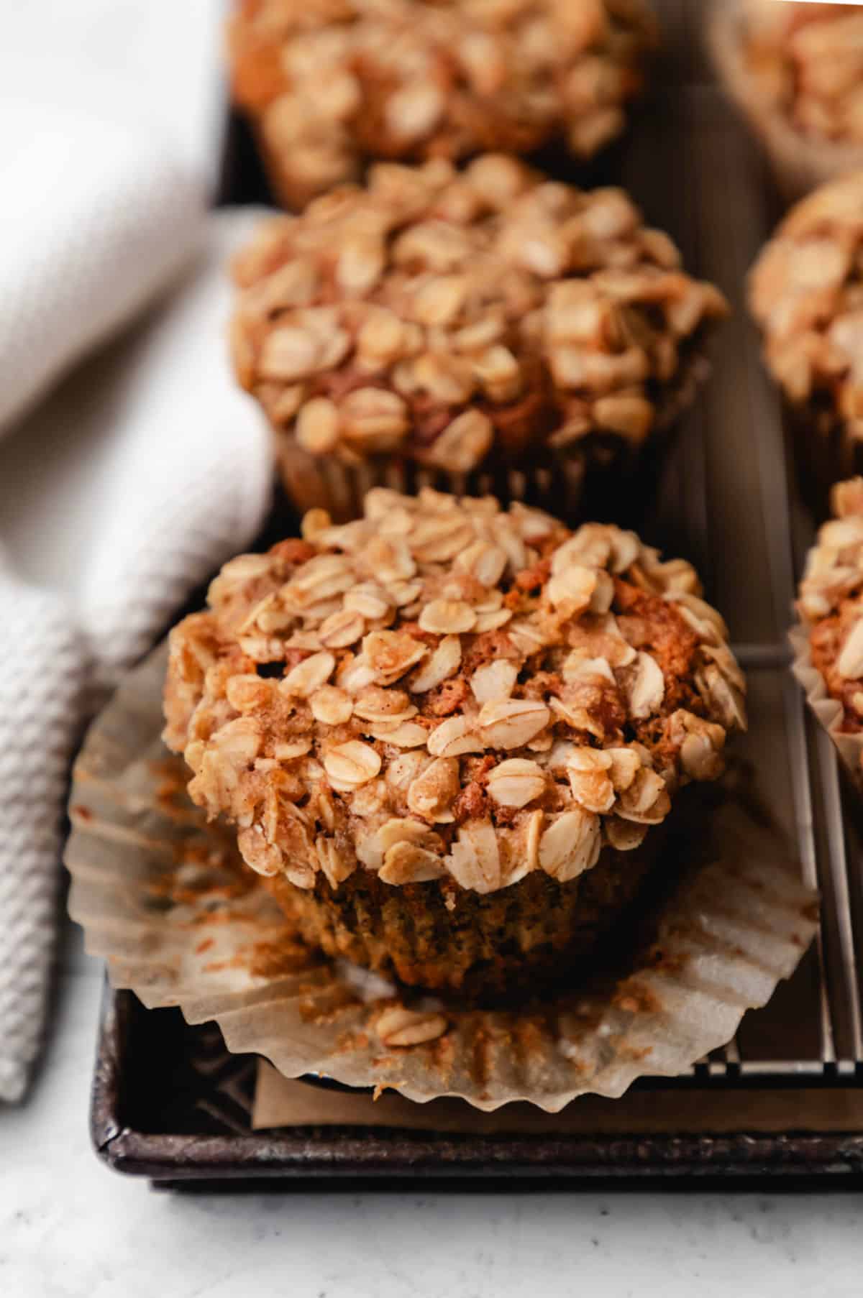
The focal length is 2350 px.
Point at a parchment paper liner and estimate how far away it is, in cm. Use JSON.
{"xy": [342, 1003], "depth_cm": 34.2}
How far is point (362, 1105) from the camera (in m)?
0.335
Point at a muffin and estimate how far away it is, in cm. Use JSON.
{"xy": [454, 729], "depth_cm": 32.2}
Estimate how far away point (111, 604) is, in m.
0.381
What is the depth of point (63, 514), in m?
0.411
